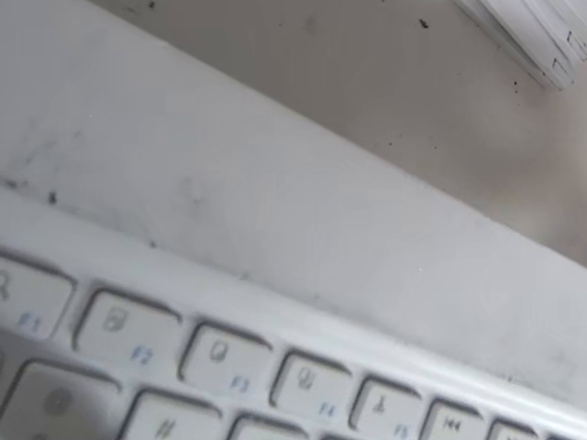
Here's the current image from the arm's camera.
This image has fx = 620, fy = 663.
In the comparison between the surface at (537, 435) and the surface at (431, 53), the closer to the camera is the surface at (537, 435).
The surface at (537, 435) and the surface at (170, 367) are 3 inches apart.
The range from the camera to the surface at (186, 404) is 4 inches.
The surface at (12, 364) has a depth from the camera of 4 inches.
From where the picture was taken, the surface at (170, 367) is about 4 inches away.
